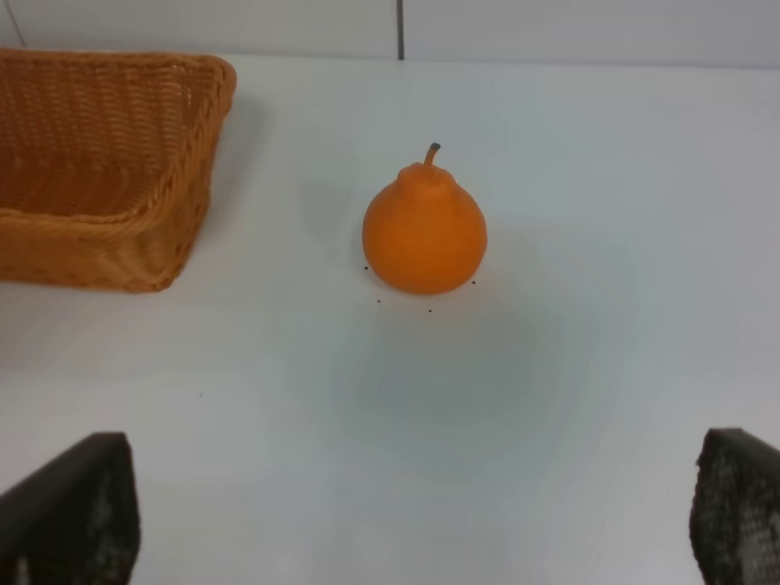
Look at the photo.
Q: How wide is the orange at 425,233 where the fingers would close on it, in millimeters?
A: 81 mm
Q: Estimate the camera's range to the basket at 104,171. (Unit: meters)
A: 0.61 m
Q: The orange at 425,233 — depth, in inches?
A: 18 in
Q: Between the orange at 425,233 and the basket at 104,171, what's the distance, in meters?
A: 0.30 m
